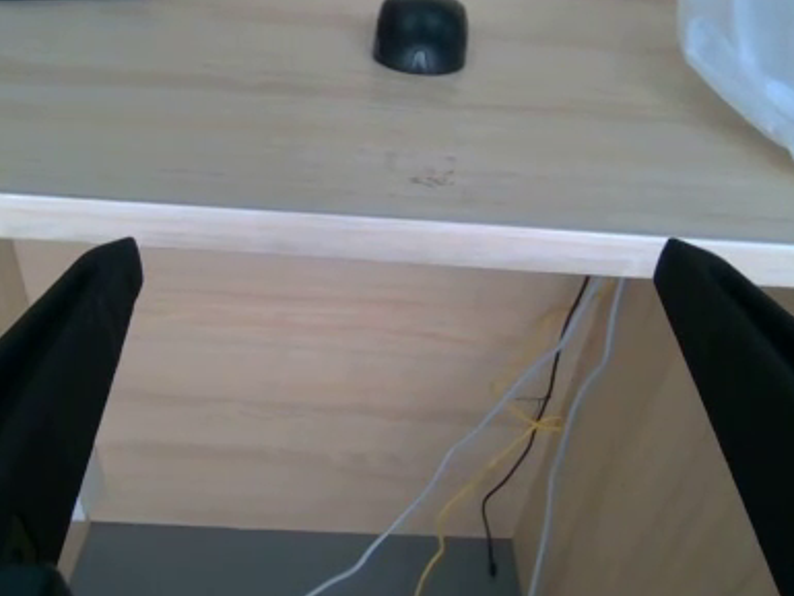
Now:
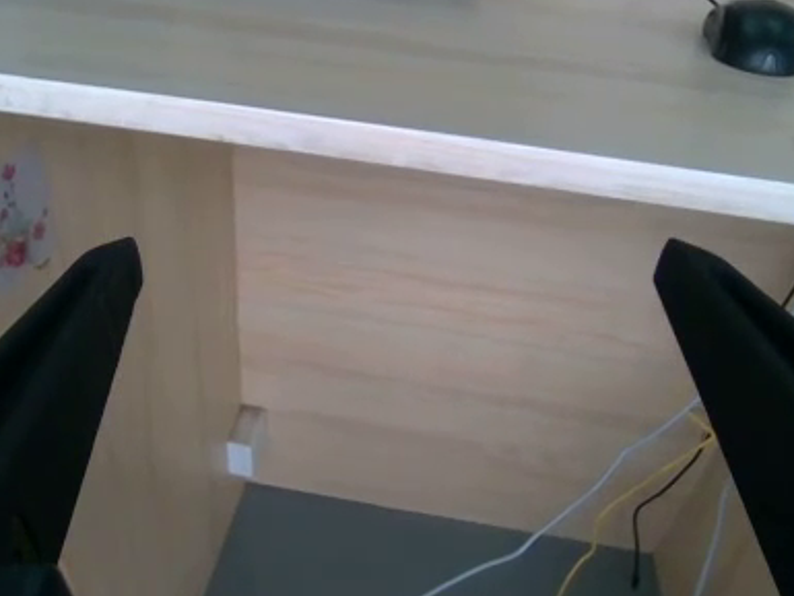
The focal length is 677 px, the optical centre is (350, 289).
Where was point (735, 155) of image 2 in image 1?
[285, 179]
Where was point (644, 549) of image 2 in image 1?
[498, 537]
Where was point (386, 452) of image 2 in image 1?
[229, 471]
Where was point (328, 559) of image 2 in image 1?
[179, 590]
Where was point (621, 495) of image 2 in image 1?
[469, 488]
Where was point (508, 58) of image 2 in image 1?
[110, 75]
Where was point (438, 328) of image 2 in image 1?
[253, 342]
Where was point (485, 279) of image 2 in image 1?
[290, 288]
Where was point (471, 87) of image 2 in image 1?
[24, 116]
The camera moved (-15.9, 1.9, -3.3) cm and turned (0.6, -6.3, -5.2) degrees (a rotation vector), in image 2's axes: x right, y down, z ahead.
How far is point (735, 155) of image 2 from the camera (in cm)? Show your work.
Match in image 1: (285, 179)
Lens distortion: small
With the camera's turn undone = (285, 179) rotated by (-0.6, 6.3, 5.2) degrees = (369, 185)
Shift in x = 369 − 735 = -366 px
Pixels from centre = 369 − 350 = 19 px
Depth = (focal length × move right − pixels from centre × move ahead) / shift = (677 × (-15.9) − 19 × (-3.3)) / (-366) = (-10764.3 − (-62.7)) / (-366) = -10701.6 / (-366) = 29.2 cm
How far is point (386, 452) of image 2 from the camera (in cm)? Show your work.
Match in image 1: (229, 471)
Lens distortion: small
With the camera's turn undone = (229, 471) rotated by (-0.6, 6.3, 5.2) degrees = (288, 468)
Shift in x = 288 − 386 = -98 px
Pixels from centre = 288 − 350 = -62 px
Depth = (focal length × move right − pixels from centre × move ahead) / shift = (677 × (-15.9) − (-62) × (-3.3)) / (-98) = (-10764.3 − 204.6) / (-98) = -10968.9 / (-98) = 111.9 cm
